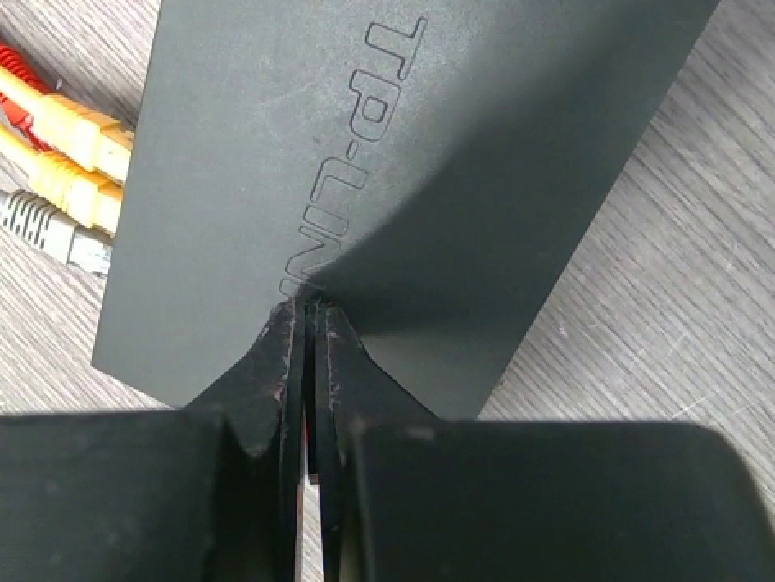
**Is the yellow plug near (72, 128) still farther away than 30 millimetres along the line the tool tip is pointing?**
Yep

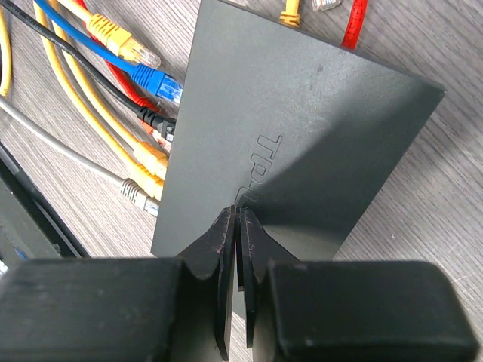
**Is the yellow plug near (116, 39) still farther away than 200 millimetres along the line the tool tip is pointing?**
Nope

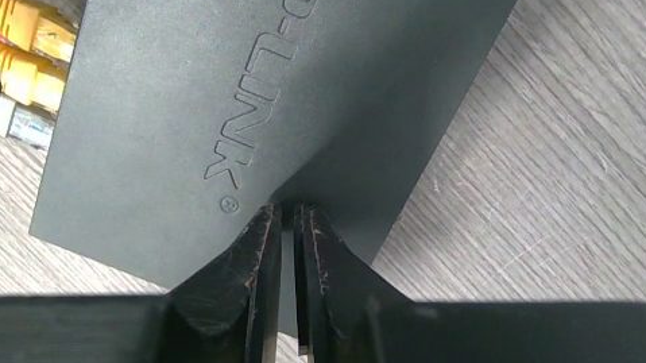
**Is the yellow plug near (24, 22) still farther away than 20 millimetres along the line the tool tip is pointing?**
Yep

